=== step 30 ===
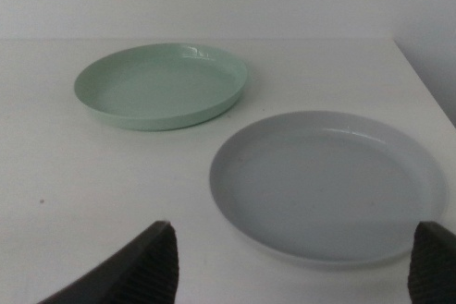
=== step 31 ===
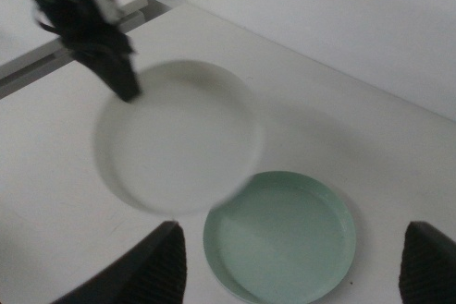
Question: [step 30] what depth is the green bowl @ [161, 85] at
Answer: 49.3 centimeters.

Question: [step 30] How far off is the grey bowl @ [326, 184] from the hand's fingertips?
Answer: 23.3 centimeters.

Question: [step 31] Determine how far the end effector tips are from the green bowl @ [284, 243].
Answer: 39.6 centimeters.

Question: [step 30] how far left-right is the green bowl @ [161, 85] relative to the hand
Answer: Left 14.0 centimeters.

